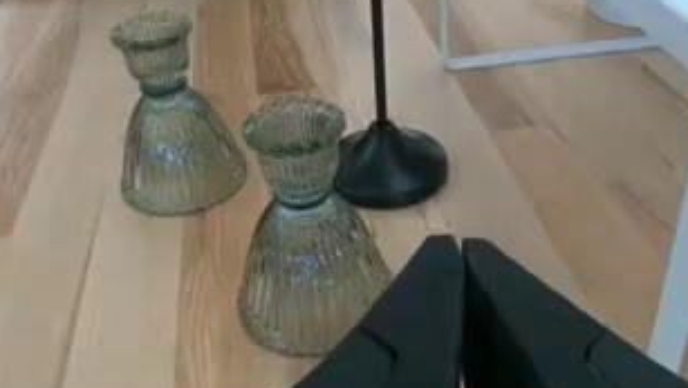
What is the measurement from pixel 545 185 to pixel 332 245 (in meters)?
0.14

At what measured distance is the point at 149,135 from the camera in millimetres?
381

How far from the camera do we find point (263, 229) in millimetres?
305

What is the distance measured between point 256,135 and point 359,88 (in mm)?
221

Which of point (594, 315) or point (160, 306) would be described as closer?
point (594, 315)

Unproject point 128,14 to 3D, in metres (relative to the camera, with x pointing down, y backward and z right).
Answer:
(-0.152, -0.615, -0.180)

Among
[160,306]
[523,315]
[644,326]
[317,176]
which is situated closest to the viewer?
[523,315]

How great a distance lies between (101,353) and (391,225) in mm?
144

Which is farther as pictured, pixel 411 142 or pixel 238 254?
pixel 411 142

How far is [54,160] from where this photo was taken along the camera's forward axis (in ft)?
1.44

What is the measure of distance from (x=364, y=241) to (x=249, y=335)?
6.3 cm

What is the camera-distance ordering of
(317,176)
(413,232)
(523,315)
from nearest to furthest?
(523,315) → (317,176) → (413,232)

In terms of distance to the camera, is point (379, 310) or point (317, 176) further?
point (317, 176)

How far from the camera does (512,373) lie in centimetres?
7.2

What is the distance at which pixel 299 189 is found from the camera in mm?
281

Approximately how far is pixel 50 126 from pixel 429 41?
0.27m

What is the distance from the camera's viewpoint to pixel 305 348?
303 mm

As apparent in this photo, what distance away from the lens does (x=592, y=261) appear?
1.095 ft

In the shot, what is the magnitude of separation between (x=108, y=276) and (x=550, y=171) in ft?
0.76

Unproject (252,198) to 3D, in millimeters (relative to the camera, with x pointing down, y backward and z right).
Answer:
(2, -394, -48)

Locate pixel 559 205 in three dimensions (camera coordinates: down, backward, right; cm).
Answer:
(0.6, -36.9, 11.1)

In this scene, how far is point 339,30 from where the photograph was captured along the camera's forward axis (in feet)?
1.84

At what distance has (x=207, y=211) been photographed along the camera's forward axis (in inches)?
15.20
